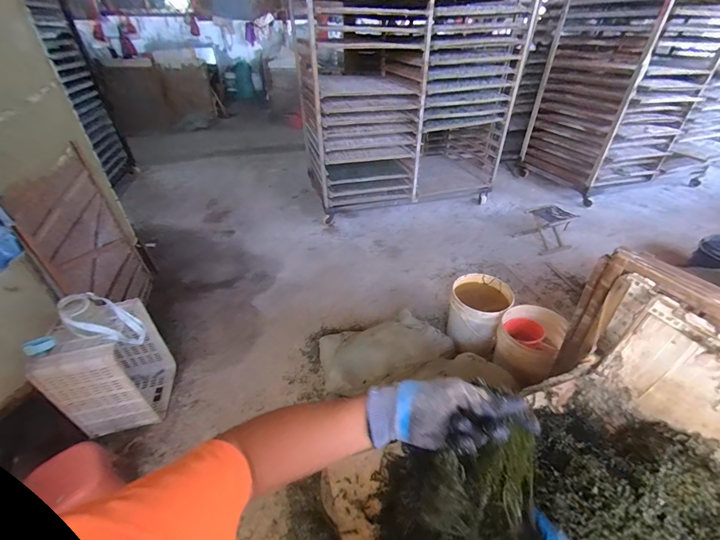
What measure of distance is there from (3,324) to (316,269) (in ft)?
5.32

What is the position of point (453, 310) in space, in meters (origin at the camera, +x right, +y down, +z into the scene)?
(0.496, 0.215, 1.705)

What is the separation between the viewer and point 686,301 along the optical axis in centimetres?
70.3

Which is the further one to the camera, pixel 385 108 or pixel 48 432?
pixel 385 108

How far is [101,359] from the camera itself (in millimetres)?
1124

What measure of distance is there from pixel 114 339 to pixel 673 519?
1.54 m

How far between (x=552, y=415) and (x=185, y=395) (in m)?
1.49

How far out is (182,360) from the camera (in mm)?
1649

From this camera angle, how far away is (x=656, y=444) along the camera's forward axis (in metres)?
0.69

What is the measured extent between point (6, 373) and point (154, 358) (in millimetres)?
557

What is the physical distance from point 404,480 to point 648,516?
40.8 centimetres

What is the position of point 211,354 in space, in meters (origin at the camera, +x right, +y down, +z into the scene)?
(-0.803, 0.459, 1.747)

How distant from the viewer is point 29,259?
1.10m

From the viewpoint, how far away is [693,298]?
2.270ft

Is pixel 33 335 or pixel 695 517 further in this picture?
pixel 33 335

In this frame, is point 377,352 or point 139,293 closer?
point 377,352

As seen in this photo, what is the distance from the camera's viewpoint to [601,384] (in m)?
0.84

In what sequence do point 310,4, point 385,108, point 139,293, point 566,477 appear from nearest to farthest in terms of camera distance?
point 566,477
point 139,293
point 310,4
point 385,108

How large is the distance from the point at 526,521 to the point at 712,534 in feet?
1.35

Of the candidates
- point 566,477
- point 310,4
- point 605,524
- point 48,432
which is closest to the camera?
point 605,524

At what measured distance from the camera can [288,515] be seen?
1.20 meters

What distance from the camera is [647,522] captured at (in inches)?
20.50

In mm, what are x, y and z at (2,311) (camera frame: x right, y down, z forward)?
(-1138, 131, 1028)
